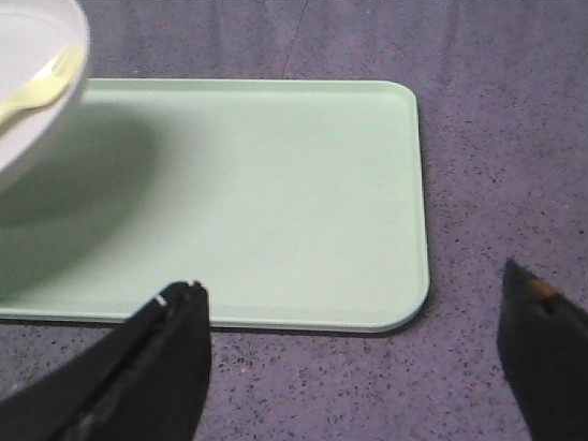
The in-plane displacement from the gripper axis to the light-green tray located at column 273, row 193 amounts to 5.4 cm to the left and 8.1 cm down.
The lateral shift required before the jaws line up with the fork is 19.7 cm to the left.
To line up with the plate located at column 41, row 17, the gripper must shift left.
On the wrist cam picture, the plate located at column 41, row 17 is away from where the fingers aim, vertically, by 3.9 cm up.
